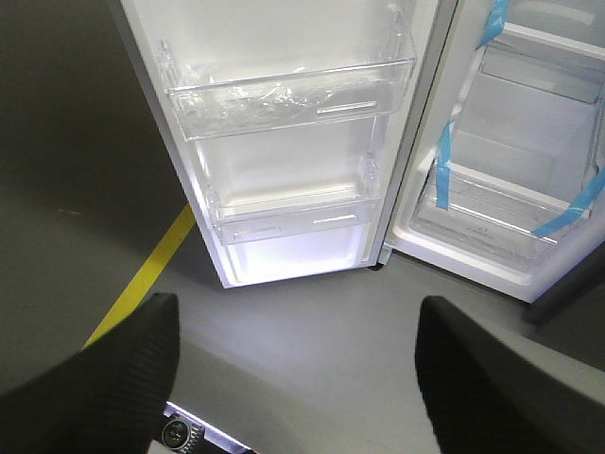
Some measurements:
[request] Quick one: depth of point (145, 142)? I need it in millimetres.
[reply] About 1574 mm.
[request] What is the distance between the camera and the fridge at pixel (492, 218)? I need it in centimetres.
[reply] About 101.8 cm.
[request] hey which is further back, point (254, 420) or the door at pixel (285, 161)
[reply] Point (254, 420).
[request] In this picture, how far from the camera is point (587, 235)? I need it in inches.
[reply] About 35.2 in.
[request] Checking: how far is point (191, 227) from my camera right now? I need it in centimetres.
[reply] About 136.5 cm.
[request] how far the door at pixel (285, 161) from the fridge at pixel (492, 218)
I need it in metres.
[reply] About 0.513 m.
